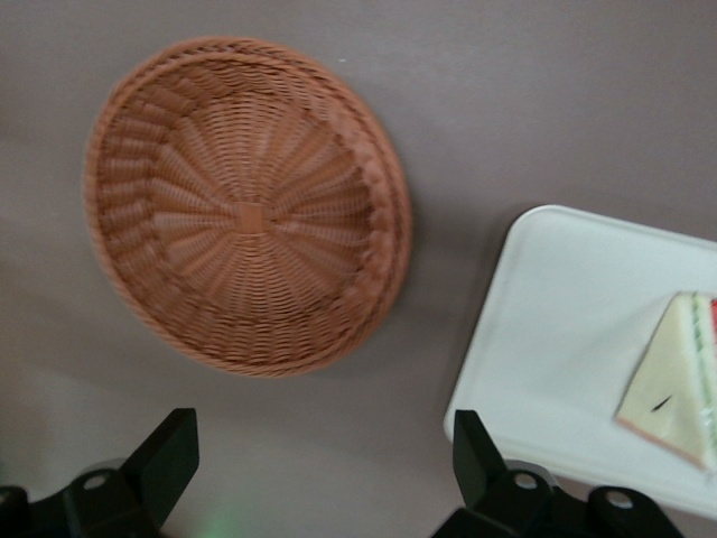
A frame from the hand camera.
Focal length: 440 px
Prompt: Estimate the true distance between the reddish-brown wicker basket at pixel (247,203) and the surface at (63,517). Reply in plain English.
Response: Measured in 3D, the distance from the reddish-brown wicker basket at pixel (247,203) to the surface at (63,517) is 335mm.

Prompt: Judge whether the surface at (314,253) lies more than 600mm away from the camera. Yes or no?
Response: no

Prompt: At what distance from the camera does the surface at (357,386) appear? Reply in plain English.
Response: The range from the camera to the surface at (357,386) is 467mm.

